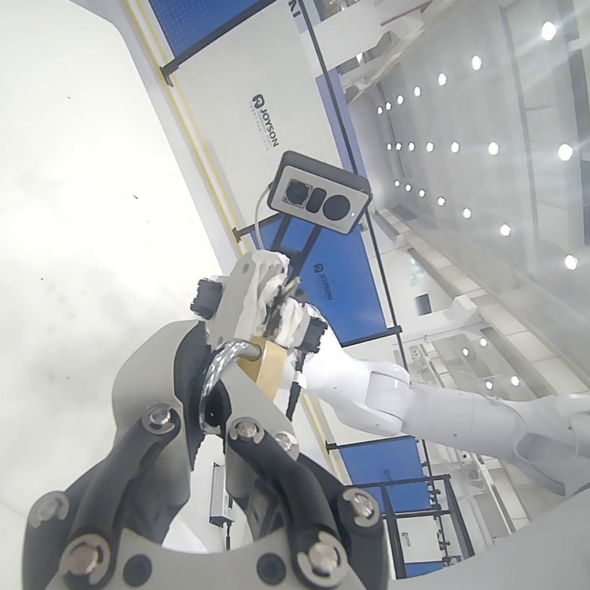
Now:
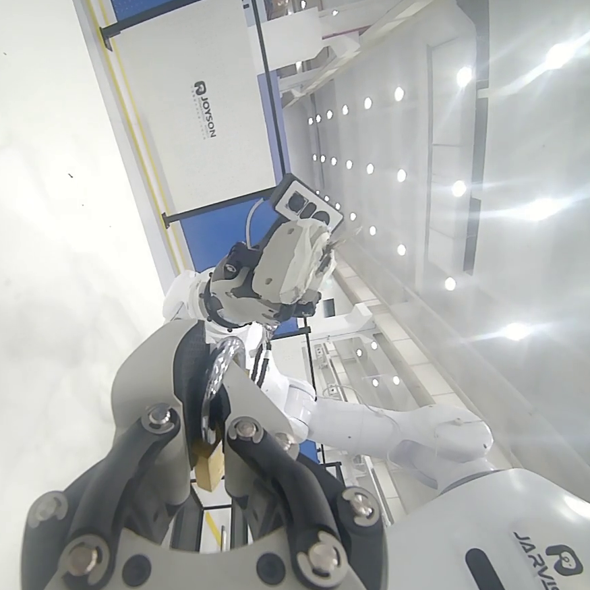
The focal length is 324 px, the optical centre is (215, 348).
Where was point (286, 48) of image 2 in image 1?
[343, 44]
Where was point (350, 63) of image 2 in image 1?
[416, 42]
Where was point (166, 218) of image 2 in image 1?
[236, 233]
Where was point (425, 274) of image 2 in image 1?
[539, 254]
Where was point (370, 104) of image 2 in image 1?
[445, 80]
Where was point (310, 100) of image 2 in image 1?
[377, 89]
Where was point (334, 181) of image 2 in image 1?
[414, 167]
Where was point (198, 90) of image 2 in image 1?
[257, 104]
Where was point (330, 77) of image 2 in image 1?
[396, 62]
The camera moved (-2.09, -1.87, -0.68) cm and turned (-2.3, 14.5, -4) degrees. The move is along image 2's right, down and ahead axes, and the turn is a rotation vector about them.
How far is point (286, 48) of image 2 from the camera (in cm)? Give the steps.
Same point in image 1: (343, 44)
Lens distortion: too large to triangulate
Depth ≈ 490.5 cm
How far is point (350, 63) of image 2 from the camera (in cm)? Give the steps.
Same point in image 1: (416, 42)
Lens distortion: too large to triangulate
Depth ≈ 564.9 cm
